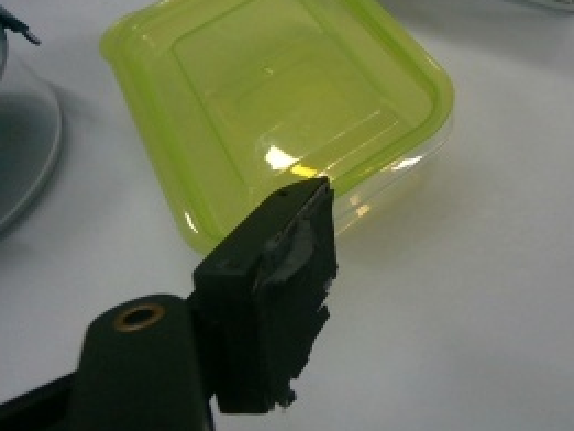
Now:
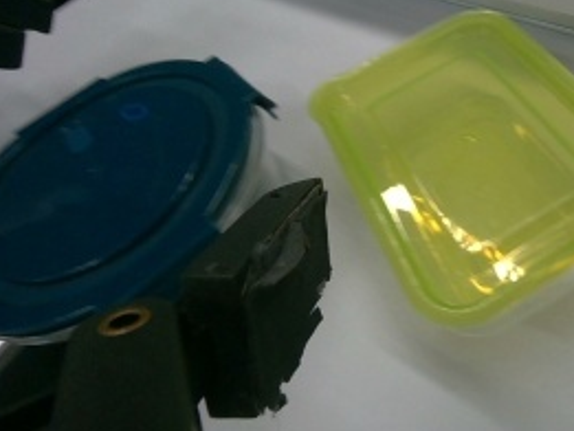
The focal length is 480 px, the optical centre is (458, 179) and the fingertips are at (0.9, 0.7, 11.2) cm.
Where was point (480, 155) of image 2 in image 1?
[285, 86]
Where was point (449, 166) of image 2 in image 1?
[251, 99]
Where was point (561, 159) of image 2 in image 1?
[363, 85]
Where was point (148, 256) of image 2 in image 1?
out of view
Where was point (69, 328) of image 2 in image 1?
out of view
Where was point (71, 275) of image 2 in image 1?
out of view
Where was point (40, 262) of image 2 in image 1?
out of view
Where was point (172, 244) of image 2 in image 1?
out of view
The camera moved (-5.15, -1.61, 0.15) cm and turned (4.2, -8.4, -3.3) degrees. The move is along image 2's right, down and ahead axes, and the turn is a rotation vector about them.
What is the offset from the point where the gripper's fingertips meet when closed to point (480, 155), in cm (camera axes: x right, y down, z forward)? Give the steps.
Match in image 1: (285, 86)
Lens distortion: small
Without the rotation = (285, 86) rotated by (-4.2, 8.4, 3.3) degrees = (367, 118)
Shift in x = 367 − 480 = -113 px
Pixels from centre = 367 − 458 = -91 px
Depth = (focal length × move right − pixels from centre × move ahead) / shift = (480 × (-5.15) − (-91) × 0.15) / (-113) = (-2472 − (-13.65)) / (-113) = -2458.35 / (-113) = 21.8 cm
Right of the camera = (x − centre x) × depth / focal length = (480 − 458) × 21.8 / 480 = 1.0 cm
Down from the camera = (y − centre y) × depth / focal length = (155 − 179) × 21.8 / 480 = -1.1 cm
From the fingertips = (right, down, depth) − fingertips = (1.0, -1.1, 21.8) − (0.9, 0.7, 11.2) = (0.1, -1.8, 10.6) cm
Between the fingers? no
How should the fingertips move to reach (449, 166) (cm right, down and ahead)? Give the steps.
Match in image 1: (251, 99)
Lens distortion: small
Without the rotation = (251, 99) rotated by (-4.2, 8.4, 3.3) degrees = (335, 129)
Shift in x = 335 − 449 = -114 px
Pixels from centre = 335 − 458 = -123 px
Depth = (focal length × move right − pixels from centre × move ahead) / shift = (480 × (-5.15) − (-123) × 0.15) / (-114) = (-2472 − (-18.45)) / (-114) = -2453.55 / (-114) = 21.5 cm
Right of the camera = (x − centre x) × depth / focal length = (449 − 458) × 21.5 / 480 = -0.4 cm
Down from the camera = (y − centre y) × depth / focal length = (166 − 179) × 21.5 / 480 = -0.6 cm
From the fingertips = (right, down, depth) − fingertips = (-0.4, -0.6, 21.5) − (0.9, 0.7, 11.2) = (-1.3, -1.3, 10.3) cm
Between the fingers? no
